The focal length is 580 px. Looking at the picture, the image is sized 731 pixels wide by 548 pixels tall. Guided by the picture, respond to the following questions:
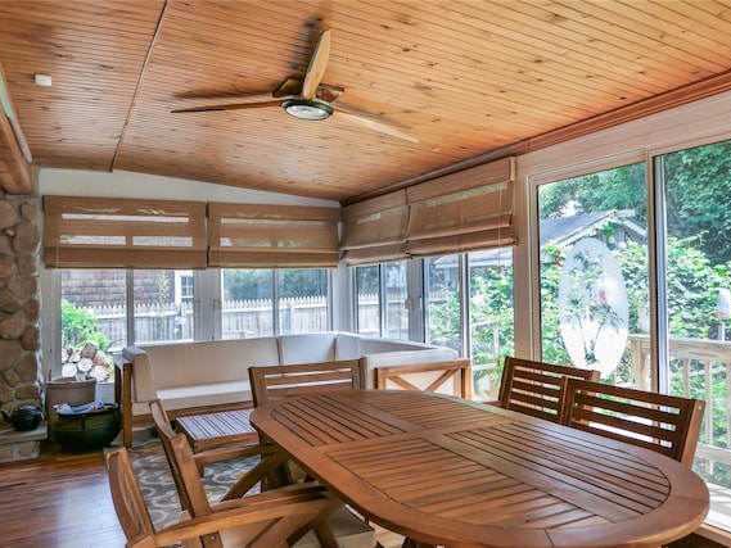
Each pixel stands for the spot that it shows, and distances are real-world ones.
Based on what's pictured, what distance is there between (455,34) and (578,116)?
1305mm

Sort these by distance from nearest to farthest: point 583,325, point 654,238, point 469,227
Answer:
point 654,238 < point 583,325 < point 469,227

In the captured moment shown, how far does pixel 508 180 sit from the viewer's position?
14.1 feet

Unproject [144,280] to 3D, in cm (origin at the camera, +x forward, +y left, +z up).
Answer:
(604, 229, -7)

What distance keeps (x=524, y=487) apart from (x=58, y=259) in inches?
210

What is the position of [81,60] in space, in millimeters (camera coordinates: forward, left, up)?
(3223, 1567, 1178)

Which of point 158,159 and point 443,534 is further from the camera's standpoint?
point 158,159

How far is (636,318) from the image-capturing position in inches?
135

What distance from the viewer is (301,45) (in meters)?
2.94

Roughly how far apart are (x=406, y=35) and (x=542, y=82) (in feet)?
2.91

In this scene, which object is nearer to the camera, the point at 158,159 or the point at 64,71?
the point at 64,71

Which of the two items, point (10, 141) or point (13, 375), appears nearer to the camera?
point (10, 141)

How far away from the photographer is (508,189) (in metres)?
4.32

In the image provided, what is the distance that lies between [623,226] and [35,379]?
16.2 feet

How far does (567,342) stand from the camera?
13.0 feet

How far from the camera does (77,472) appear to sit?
14.4 ft

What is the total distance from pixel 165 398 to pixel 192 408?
0.82ft

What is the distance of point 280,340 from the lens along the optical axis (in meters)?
6.13

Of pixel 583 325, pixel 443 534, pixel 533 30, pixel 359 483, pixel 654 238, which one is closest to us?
pixel 443 534

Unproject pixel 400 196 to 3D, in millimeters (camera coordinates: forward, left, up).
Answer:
(5665, -343, 759)

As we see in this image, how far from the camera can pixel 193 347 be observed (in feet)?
18.6

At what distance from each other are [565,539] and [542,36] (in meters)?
2.22

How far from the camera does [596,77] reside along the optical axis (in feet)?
9.86
